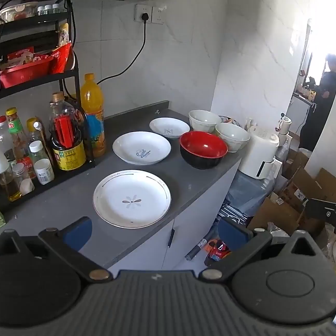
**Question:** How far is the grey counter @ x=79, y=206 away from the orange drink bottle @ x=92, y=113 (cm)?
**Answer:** 28.5 cm

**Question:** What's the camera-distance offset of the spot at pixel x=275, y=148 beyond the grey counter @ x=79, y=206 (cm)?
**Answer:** 46.8 cm

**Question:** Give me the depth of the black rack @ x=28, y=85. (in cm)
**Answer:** 34.5 cm

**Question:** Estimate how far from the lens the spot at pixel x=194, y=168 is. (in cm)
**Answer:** 66.8 cm

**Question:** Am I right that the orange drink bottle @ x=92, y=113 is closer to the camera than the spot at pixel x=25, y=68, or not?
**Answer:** no

